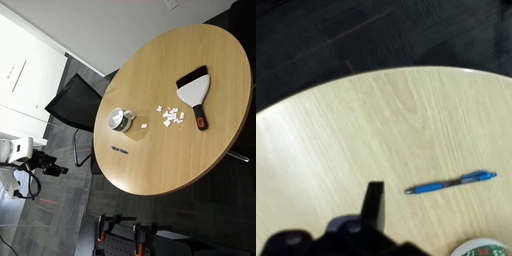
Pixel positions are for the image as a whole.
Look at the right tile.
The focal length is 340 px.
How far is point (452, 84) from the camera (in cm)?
46.9
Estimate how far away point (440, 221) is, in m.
0.53
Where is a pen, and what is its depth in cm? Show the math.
Pixel: (450, 183)
Edges: (404, 191), (495, 173)
Size in the image = √((495 - 404)² + (191 - 173)²) = 93 px
Real size ≈ 14.0 cm
Distance from the camera = focal length × real size / size in the image = 340 × 14.0 / 93 = 51.2 cm
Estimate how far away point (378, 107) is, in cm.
45.6
